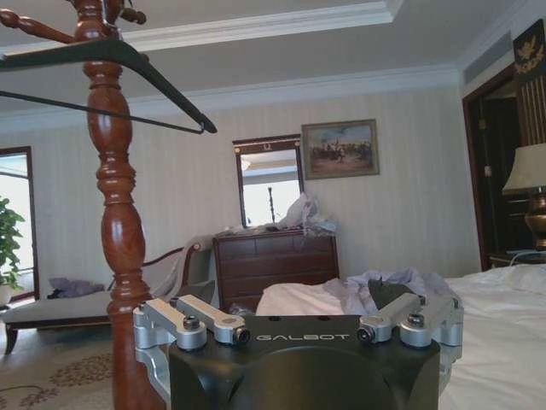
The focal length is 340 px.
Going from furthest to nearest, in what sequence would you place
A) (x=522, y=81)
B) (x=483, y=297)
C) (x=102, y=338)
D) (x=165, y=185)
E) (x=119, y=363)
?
(x=165, y=185) > (x=102, y=338) > (x=522, y=81) > (x=483, y=297) > (x=119, y=363)

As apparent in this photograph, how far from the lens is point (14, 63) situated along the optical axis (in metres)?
0.45

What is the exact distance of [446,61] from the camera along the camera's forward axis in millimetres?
3543

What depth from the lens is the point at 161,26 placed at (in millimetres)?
2646

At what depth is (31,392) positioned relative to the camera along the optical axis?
84.84 inches

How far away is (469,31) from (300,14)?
156.3 centimetres

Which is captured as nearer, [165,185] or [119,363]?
[119,363]

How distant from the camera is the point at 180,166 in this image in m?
3.71

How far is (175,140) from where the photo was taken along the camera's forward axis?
372.2 cm

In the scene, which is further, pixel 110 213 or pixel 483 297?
pixel 483 297

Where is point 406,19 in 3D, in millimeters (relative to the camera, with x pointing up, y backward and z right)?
(1538, -2696, 1064)

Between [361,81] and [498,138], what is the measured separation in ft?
4.97

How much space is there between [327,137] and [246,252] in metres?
1.53

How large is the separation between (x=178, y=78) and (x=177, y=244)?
1730mm

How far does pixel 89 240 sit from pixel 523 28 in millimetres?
4523

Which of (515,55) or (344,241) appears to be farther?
(344,241)

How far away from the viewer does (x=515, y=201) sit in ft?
10.84

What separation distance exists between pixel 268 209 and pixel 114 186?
9.787ft

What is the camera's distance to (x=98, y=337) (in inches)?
125.98

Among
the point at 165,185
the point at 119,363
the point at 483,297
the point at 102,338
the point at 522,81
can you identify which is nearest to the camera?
the point at 119,363

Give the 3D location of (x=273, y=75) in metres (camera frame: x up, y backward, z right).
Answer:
(1.398, -3.503, -0.015)

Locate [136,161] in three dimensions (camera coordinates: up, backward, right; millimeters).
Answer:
(530, -3722, -1531)

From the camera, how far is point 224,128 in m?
3.71
